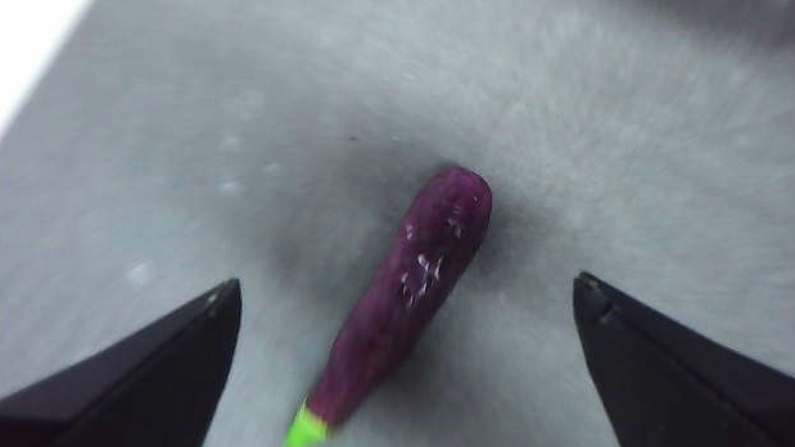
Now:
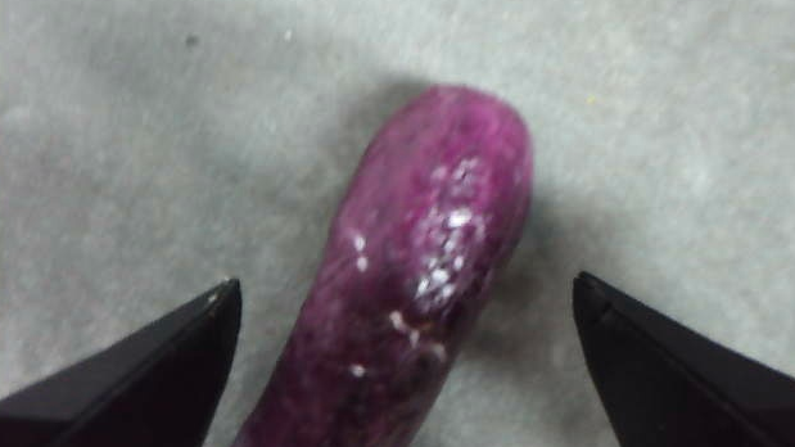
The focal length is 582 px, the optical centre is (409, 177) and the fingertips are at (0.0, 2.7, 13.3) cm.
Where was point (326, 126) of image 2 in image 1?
[408, 182]
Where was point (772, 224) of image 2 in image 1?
[606, 242]
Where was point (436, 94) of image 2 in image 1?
[452, 170]
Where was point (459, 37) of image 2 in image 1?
[473, 145]
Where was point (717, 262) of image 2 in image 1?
[579, 259]
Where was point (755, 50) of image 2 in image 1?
[608, 161]
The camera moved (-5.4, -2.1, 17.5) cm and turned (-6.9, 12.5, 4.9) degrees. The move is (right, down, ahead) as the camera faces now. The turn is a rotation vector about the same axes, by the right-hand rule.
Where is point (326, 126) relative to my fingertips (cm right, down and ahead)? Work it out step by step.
Match in image 1: (408, 182)
Lens distortion: small
Corrected for the turn = (408, 182) rotated by (6.9, -12.5, -4.9) degrees = (276, 116)
Shift in x = 276 − 326 = -50 px
Pixels from centre = 276 − 409 = -133 px
Depth = (focal length × move right − pixels from centre × move ahead) / shift = (582 × (-5.4) − (-133) × 17.5) / (-50) = (-3142.8 − (-2327.5)) / (-50) = -815.3 / (-50) = 16.3 cm
Right of the camera = (x − centre x) × depth / focal length = (326 − 409) × 16.3 / 582 = -2.3 cm
Down from the camera = (y − centre y) × depth / focal length = (126 − 177) × 16.3 / 582 = -1.4 cm
Offset = (right, down, depth) − fingertips = (-2.3, -1.4, 16.3) − (0.0, 2.7, 13.3) = (-2.3, -4.1, 3.0) cm
Is that point where the fingertips would close? no
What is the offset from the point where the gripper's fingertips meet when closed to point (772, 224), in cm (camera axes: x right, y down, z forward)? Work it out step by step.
Match in image 1: (606, 242)
Lens distortion: small
Corrected for the turn = (606, 242) rotated by (6.9, -12.5, -4.9) degrees = (473, 159)
Shift in x = 473 − 772 = -299 px
Pixels from centre = 473 − 409 = 64 px
Depth = (focal length × move right − pixels from centre × move ahead) / shift = (582 × (-5.4) − 64 × 17.5) / (-299) = (-3142.8 − 1120) / (-299) = -4262.8 / (-299) = 14.3 cm
Right of the camera = (x − centre x) × depth / focal length = (772 − 409) × 14.3 / 582 = 8.9 cm
Down from the camera = (y − centre y) × depth / focal length = (224 − 177) × 14.3 / 582 = 1.2 cm
Offset = (right, down, depth) − fingertips = (8.9, 1.2, 14.3) − (0.0, 2.7, 13.3) = (8.9, -1.5, 1.0) cm
Is that point where the fingertips would close? no
